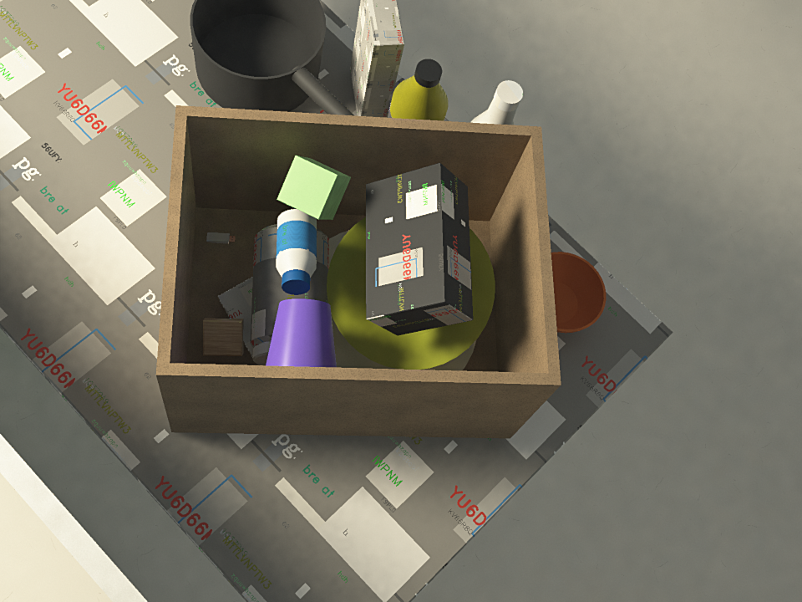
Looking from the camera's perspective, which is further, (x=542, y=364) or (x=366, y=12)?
(x=366, y=12)

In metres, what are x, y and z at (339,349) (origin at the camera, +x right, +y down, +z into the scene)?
(-0.074, 0.059, 1.255)

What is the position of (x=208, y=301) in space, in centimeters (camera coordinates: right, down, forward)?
(-23.3, 0.1, 126.0)

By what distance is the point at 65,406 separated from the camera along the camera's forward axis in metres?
2.052

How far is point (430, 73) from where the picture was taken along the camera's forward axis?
1172 mm

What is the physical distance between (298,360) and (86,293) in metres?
0.340

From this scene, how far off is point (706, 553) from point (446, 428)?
114.0cm

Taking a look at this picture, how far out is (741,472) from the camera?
2.194m

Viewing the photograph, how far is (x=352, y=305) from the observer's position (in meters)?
1.184

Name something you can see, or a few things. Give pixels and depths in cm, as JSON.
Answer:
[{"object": "pot", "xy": [261, 53], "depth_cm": 139.8}, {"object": "cube", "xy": [313, 188], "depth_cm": 110.5}]

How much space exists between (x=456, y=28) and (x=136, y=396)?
1581mm

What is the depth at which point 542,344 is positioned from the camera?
107.7 cm

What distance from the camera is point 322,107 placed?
4.175 feet

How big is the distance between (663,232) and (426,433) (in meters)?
1.333

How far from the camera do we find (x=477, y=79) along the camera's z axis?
2469 millimetres

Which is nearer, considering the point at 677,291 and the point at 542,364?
the point at 542,364

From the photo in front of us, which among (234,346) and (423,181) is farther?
(234,346)

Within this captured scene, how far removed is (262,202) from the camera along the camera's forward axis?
1293 mm
